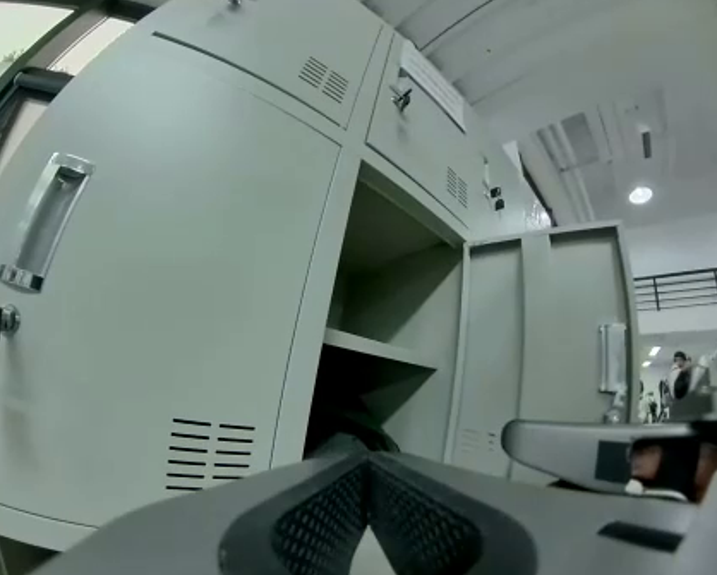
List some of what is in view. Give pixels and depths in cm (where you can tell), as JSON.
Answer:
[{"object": "handle", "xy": [47, 222]}, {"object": "shelf", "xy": [376, 347]}, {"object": "shut door", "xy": [144, 309], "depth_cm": 16.2}]

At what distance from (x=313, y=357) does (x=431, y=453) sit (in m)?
0.309

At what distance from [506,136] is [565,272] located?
5.367ft

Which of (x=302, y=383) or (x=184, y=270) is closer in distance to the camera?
(x=184, y=270)

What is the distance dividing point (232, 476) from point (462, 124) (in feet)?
2.466

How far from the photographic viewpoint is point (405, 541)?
0.065 meters

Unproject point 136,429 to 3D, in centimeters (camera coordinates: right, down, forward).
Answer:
(-16.5, 9.8, 13.9)

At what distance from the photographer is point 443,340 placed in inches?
17.55

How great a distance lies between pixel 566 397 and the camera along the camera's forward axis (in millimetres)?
279

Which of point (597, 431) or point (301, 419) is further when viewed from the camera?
point (301, 419)

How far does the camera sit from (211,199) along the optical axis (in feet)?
0.679

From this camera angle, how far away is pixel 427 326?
48.5cm

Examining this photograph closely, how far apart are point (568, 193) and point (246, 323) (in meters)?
5.508

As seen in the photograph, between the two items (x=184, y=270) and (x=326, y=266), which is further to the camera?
(x=326, y=266)

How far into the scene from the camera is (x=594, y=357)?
0.888ft

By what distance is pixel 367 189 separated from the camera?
0.376 meters

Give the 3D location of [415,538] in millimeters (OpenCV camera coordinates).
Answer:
(18, 82, 61)

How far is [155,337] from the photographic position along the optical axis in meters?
0.163
